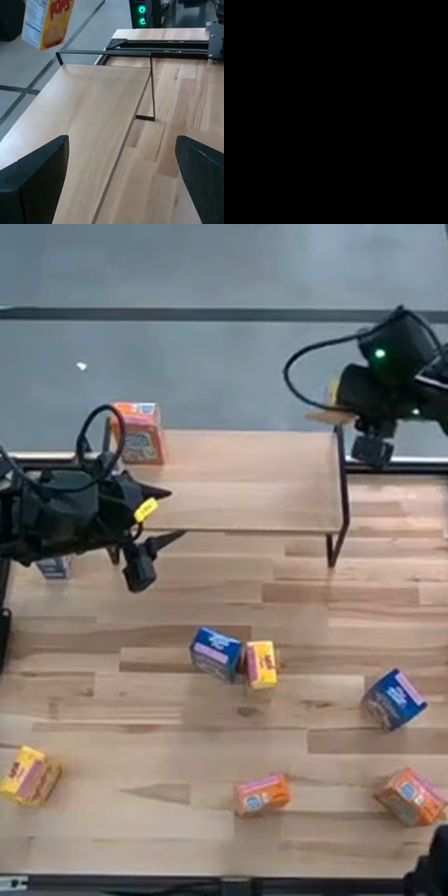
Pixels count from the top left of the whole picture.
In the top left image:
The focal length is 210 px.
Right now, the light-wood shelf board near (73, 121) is 23.5 centimetres from the gripper tips.
